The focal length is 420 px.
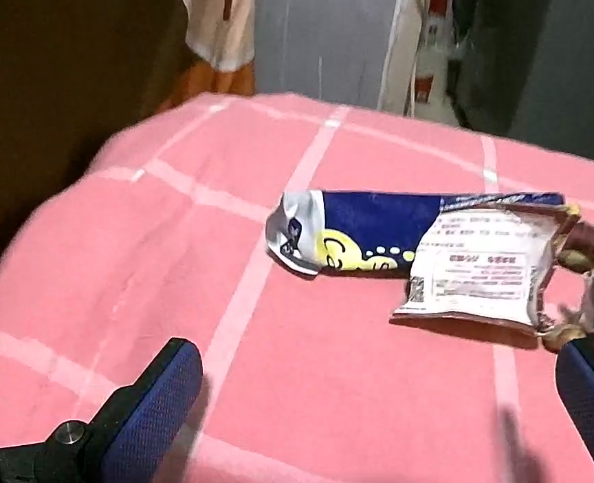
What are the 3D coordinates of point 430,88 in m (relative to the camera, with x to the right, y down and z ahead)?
(0.485, -0.575, 1.450)

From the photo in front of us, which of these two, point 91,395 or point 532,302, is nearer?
point 91,395

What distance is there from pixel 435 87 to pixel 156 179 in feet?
4.908

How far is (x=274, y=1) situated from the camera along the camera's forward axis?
0.543m

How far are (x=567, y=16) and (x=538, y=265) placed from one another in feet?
3.147

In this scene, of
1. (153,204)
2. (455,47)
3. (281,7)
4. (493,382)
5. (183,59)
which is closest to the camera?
(493,382)

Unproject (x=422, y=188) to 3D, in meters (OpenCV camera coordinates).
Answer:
(0.069, -0.029, 0.225)

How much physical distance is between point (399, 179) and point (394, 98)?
0.463 meters

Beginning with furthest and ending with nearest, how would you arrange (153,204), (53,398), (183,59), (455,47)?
(455,47) → (183,59) → (153,204) → (53,398)

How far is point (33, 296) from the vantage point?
0.136 meters

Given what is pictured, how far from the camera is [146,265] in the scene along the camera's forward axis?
0.152 metres

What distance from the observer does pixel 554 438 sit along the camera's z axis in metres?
0.120

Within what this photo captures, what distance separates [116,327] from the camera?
13.2 cm

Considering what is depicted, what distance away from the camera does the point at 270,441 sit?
0.121 metres

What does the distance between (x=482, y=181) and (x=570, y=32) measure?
884mm

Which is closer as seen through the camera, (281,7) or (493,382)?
(493,382)

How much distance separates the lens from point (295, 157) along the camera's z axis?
224 millimetres

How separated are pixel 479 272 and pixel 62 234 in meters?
0.173

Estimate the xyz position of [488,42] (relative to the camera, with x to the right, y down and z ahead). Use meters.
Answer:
(0.576, -0.623, 1.108)

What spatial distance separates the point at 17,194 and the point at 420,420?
0.691ft

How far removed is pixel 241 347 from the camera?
144mm

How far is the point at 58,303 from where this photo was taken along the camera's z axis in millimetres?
131

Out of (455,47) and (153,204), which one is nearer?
(153,204)
